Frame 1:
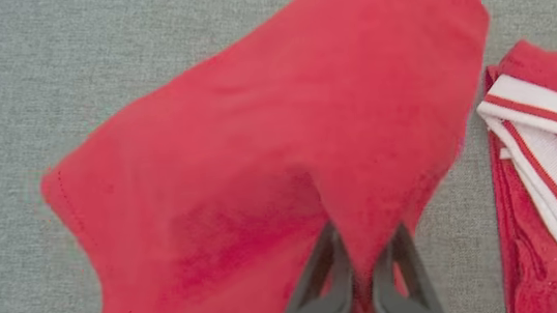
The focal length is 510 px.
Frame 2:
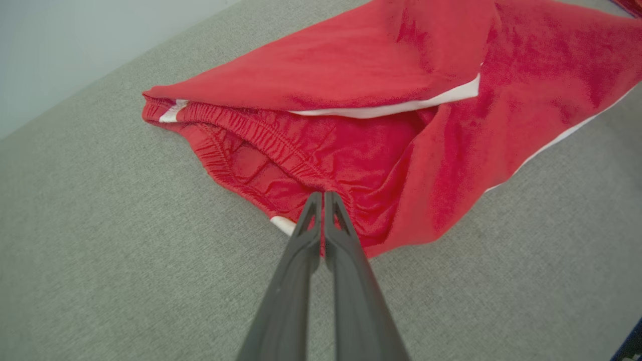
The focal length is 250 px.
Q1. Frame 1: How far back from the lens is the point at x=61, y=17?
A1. 11.3 inches.

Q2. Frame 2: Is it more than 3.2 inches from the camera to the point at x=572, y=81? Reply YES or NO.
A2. YES.

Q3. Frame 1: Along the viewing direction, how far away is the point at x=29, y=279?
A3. 9.4 inches.

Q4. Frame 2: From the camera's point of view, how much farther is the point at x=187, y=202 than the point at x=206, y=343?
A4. 1.2 inches.

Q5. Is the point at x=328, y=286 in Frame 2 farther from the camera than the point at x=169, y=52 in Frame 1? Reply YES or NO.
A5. NO.

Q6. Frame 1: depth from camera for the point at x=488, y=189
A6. 8.4 inches.

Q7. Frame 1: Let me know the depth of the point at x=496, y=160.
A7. 8.4 inches.

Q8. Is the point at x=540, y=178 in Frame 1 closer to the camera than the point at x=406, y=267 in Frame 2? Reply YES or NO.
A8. NO.

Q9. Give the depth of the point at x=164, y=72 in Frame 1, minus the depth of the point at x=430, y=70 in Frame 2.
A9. 4.5 inches.

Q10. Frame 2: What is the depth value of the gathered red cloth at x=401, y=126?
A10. 6.5 inches.

